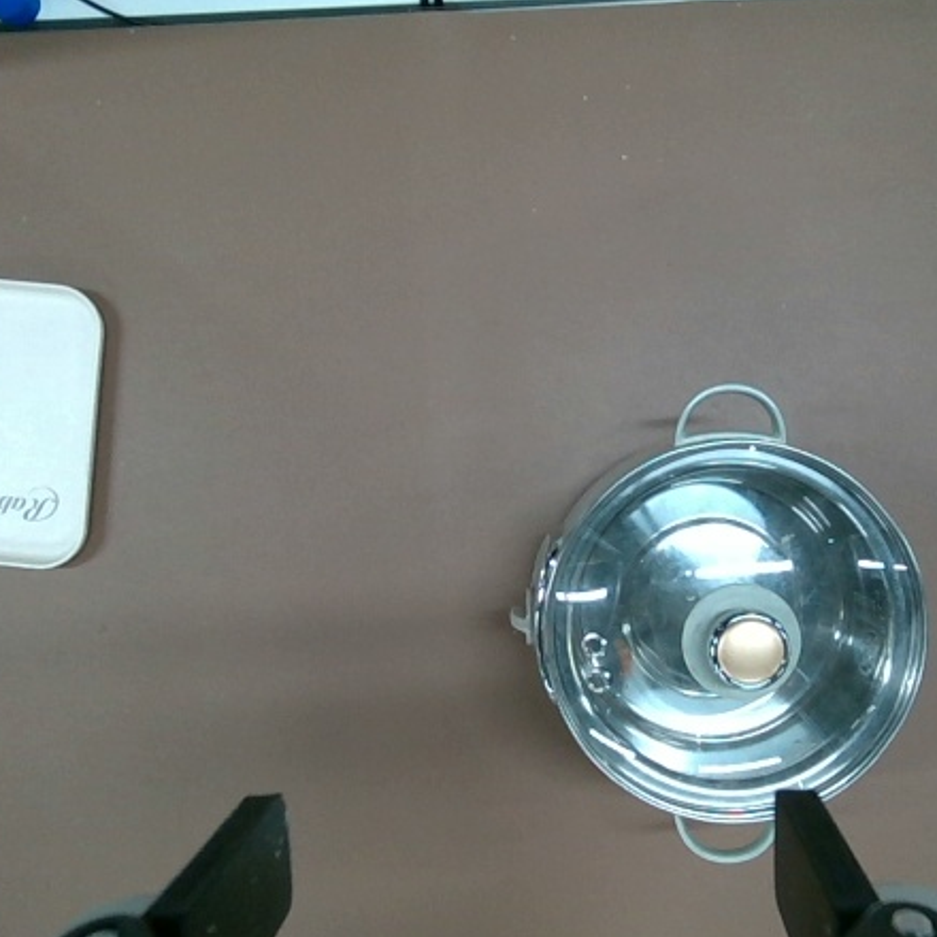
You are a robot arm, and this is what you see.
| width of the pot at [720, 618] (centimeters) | 24.4 |
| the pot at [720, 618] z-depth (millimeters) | 468 |
